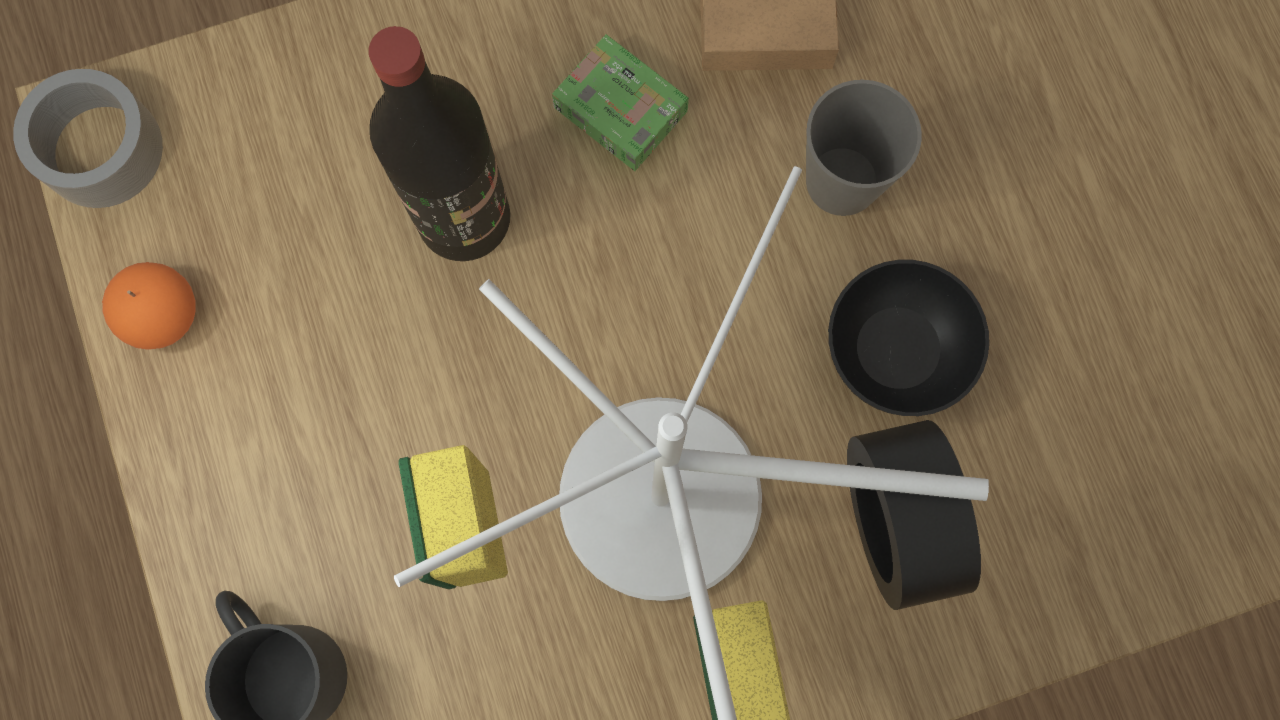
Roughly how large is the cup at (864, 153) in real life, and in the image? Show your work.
Actual span ~ 9.6 cm
Edge pixels: (864, 80), (864, 208)
Span in the image = 208 - 80 = 128 px
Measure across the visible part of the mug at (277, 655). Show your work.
Actual span ~ 9.3 cm
Edge pixels: (213, 655), (343, 655)
Span in the image = 343 - 213 = 130 px
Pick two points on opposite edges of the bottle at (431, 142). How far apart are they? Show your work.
Actual span ~ 7.3 cm
Edge pixels: (383, 167), (482, 118)
Span in the image = sqrt((482 - 383)**2 + (167 - 118)**2) = 110 px
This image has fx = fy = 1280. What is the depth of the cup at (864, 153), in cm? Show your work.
Depth = focal length * actual span / span in the image = 1280 * 9.6 / 128 = 96.0 cm
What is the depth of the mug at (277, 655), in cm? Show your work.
Depth = focal length * actual span / span in the image = 1280 * 9.3 / 130 = 91.6 cm
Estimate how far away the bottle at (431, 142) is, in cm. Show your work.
Depth = focal length * actual span / span in the image = 1280 * 7.3 / 110 = 84.9 cm
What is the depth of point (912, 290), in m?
1.006
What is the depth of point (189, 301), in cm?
98.0
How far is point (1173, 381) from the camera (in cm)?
100.7
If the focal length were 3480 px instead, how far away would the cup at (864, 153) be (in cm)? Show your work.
Depth = focal length * actual span / span in the image = 3480 * 9.6 / 128 = 261.0 cm
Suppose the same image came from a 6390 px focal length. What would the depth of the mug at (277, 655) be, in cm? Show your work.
Depth = focal length * actual span / span in the image = 6390 * 9.3 / 130 = 457.1 cm
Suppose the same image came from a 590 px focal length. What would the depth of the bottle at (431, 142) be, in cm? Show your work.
Depth = focal length * actual span / span in the image = 590 * 7.3 / 110 = 39.2 cm
